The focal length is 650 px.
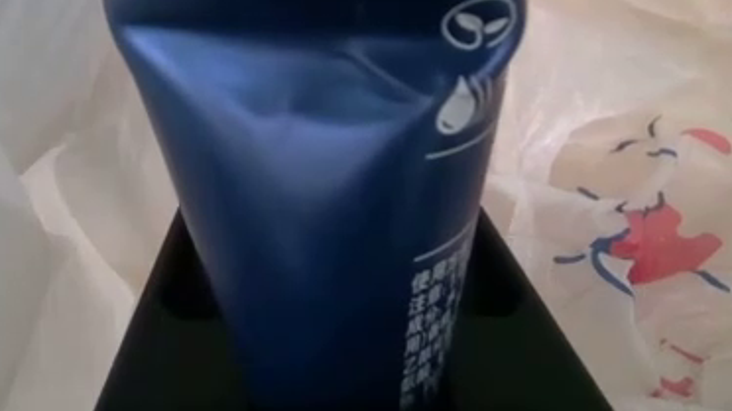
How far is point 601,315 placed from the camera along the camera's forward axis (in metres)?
0.209

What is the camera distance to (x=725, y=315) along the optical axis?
0.688 feet

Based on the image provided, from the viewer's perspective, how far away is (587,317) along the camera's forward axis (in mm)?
210

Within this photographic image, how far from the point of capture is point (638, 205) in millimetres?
221
